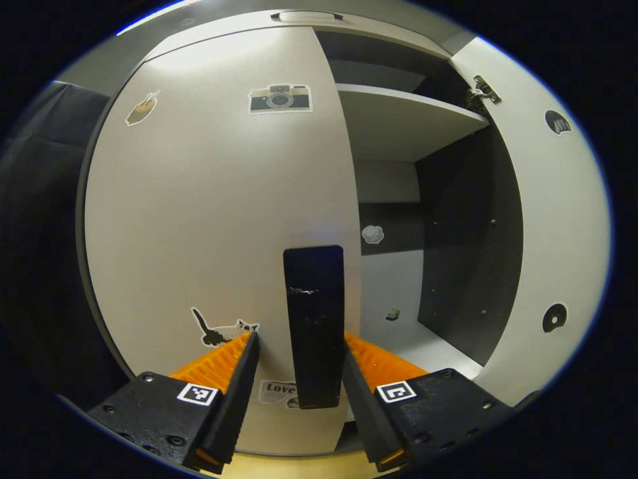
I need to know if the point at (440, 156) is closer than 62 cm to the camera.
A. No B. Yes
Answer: B. Yes
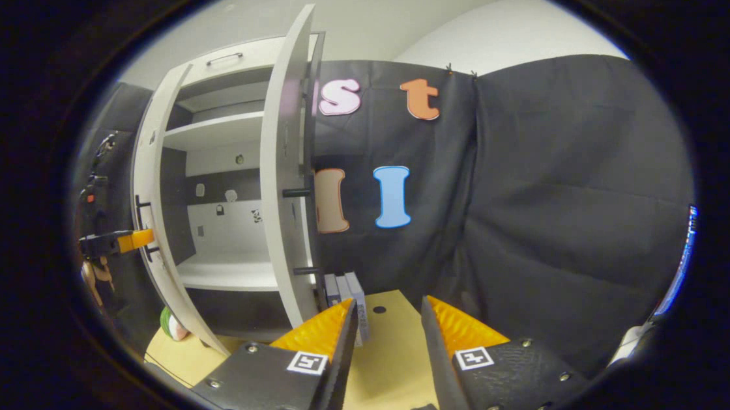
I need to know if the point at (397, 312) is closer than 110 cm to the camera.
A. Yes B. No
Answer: A. Yes
